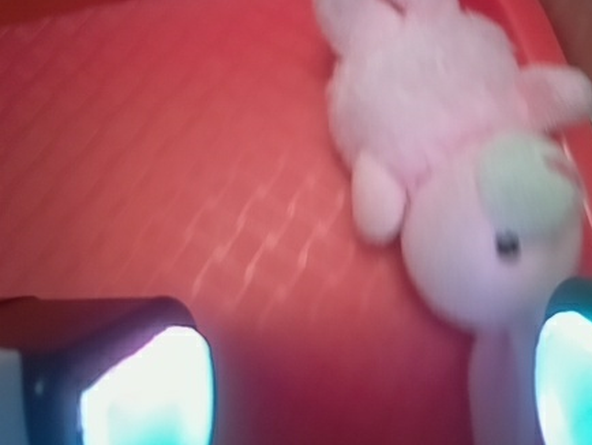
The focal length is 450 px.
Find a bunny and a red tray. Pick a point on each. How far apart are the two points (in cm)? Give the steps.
Bunny: at (441, 123), depth ≈ 8.5 cm
Red tray: at (138, 58), depth ≈ 11.4 cm
Difference across the image ≈ 7.5 cm
Depth difference = 11.4 − 8.5 = 2.9 cm
Total distance = √(difference across the image² + depth difference²) = √(7.5² + 2.9²) = 8.0 cm
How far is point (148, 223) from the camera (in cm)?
10.1
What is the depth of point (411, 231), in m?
0.086
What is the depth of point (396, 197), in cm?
8.7
